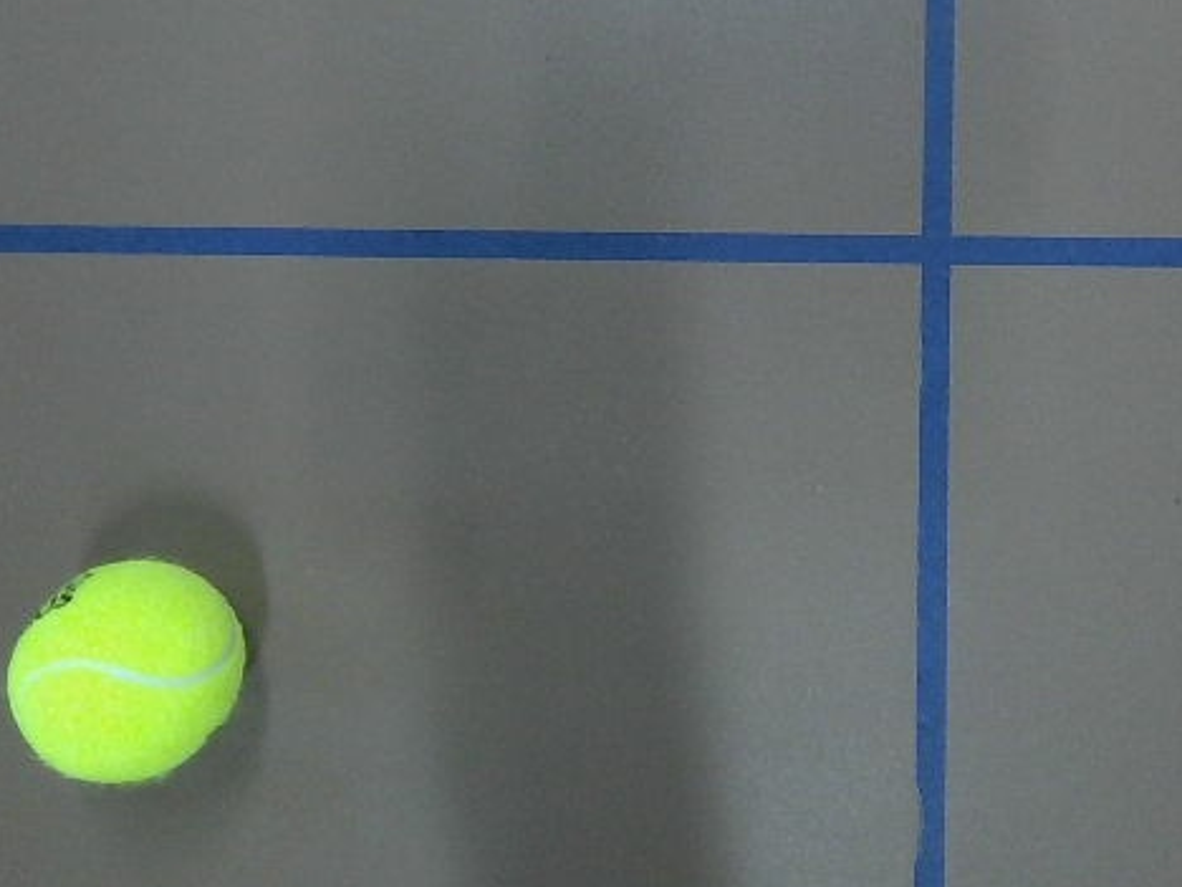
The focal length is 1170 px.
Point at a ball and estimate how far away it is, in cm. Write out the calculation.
Pixel: (127, 668)
Edges: (51, 597), (201, 747)
Size in the image = sqrt((201 - 51)^2 + (747 - 597)^2) = 212 px
Real size: about 6.6 cm
Distance = focal length * real size / size in the image = 1170 * 6.6 / 212 = 36.4 cm
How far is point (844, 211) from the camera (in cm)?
40.7
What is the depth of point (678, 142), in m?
0.41
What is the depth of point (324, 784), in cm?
40.7
